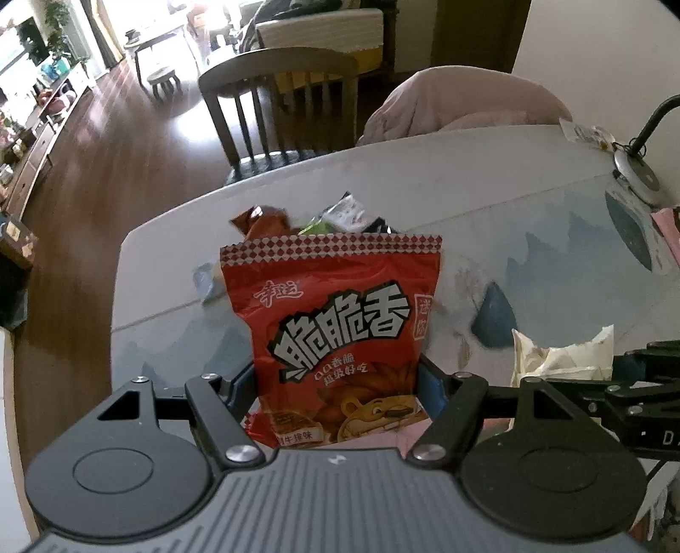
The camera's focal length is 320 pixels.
Of point (x=529, y=276) and point (x=372, y=420), the more distant from the viewpoint is point (x=529, y=276).
The distance from the camera to the red snack bag at (x=336, y=323) comes out to 12.3 centimetres.
The estimated depth of point (x=472, y=430) from the camera is 7.1 centimetres.
The camera sees point (x=247, y=274) at a depth of 12.6 centimetres.
Of point (x=582, y=228) and point (x=388, y=257), the one with the larger depth is point (x=582, y=228).
The z-distance from the camera to point (x=299, y=403) is 12.6 centimetres.
A straight line from point (x=299, y=403) to the red snack bag at (x=336, y=323) would be 3.7 centimetres long.
